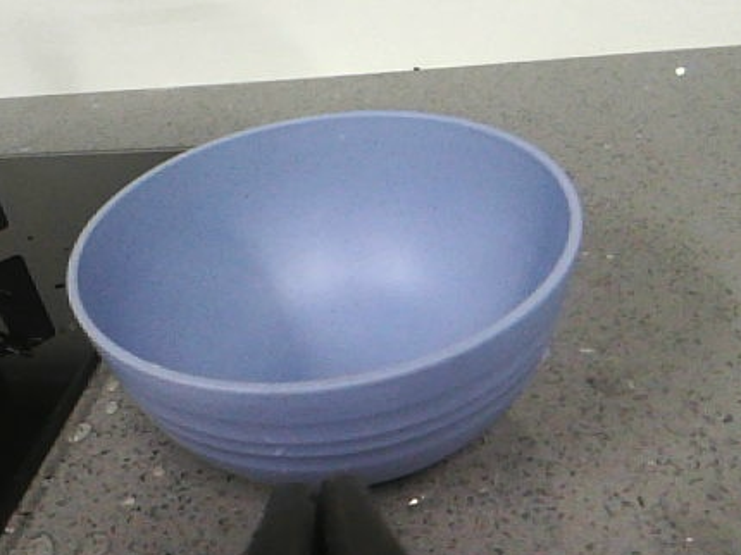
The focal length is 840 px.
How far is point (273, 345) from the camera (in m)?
0.304
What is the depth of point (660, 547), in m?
0.231
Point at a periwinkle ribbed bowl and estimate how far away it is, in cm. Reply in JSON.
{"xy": [326, 299], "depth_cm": 31.8}
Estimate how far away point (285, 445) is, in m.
0.198
